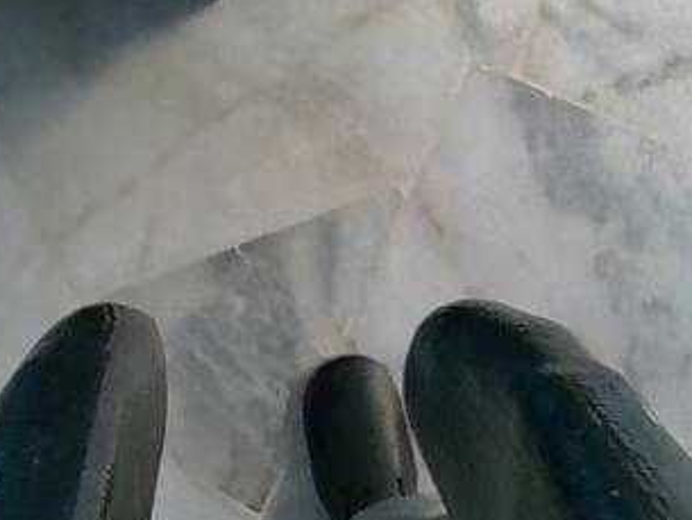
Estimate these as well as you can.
[request] Is point [12, 153] less than 140 centimetres out from the lens?
[reply] yes
[request] Quick one: depth of point [597, 62] (centimetres)? Round it.
[reply] 69 centimetres
[request] For this image, determine the depth of point [554, 207]. Answer in centimetres. Round it.
[reply] 69 centimetres
[request] How much distance separates the camera from point [420, 235] (centimetres)? Round it.
[reply] 68 centimetres
[request] How far into the scene is point [552, 203], counting from the camera (centimetres)? Round it.
[reply] 69 centimetres
[request] Estimate the distance that separates point [259, 482] and point [12, 153]. Answer in centimetres. Round it.
[reply] 31 centimetres
